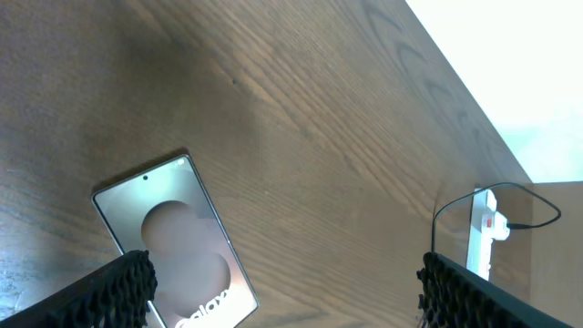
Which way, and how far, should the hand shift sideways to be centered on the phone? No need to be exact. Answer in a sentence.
The lateral offset of the phone from the gripper fingertips is 11cm left.

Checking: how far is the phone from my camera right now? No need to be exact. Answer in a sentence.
Looking through the camera, the phone is about 24cm away.

